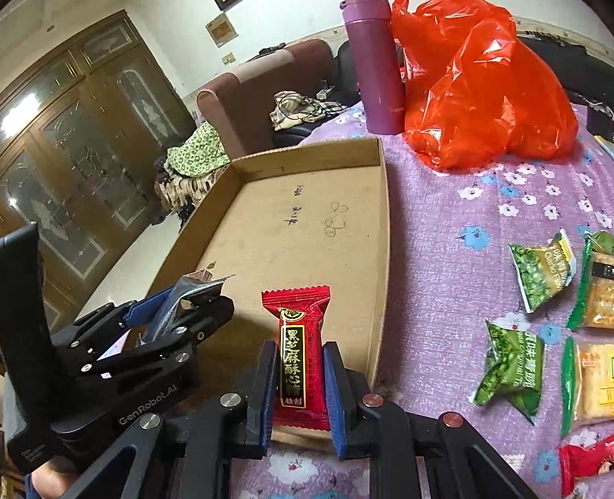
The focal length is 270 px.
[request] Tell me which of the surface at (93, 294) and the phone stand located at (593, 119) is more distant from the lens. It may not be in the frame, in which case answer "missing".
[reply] missing
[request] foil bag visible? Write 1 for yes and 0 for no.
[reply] 1
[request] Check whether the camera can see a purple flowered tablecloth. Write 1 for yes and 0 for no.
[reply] 1
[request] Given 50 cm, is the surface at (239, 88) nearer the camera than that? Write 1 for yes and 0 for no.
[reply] 0
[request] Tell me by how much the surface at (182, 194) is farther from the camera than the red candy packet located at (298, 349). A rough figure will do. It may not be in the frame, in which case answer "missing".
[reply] The depth gap between the red candy packet located at (298, 349) and the farther surface at (182, 194) is 189 cm.
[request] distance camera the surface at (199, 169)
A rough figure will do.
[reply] In this image, the depth of the surface at (199, 169) is roughly 170 cm.
